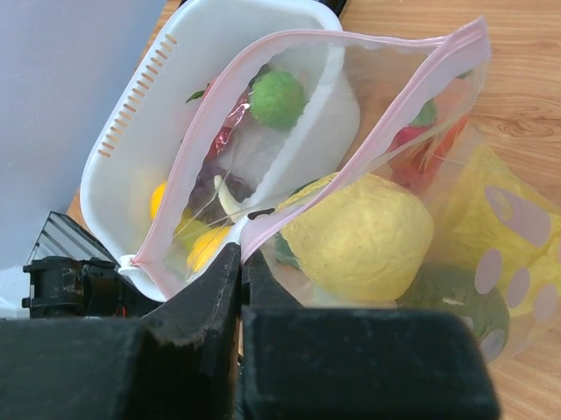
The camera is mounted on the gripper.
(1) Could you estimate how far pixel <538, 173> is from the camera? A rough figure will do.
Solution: It's about 15 inches away.
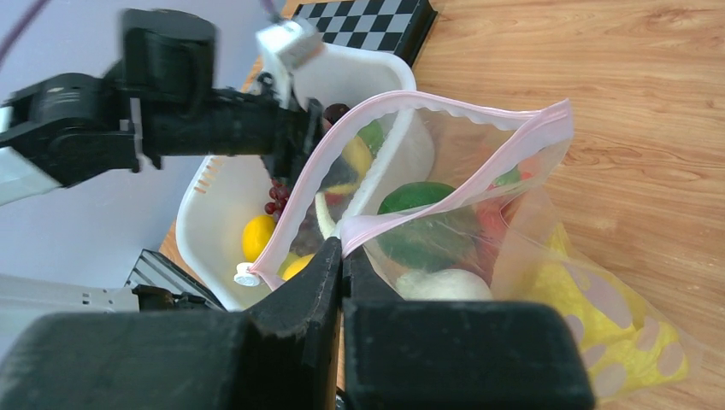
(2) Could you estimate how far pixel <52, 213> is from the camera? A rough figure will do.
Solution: It's about 26 inches away.
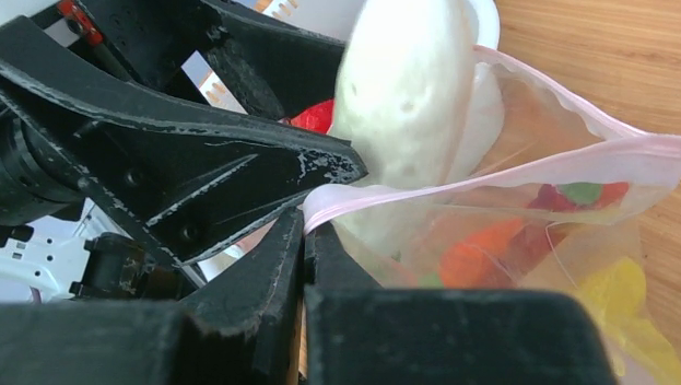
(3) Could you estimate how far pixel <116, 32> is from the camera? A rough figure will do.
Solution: It's about 7 inches away.
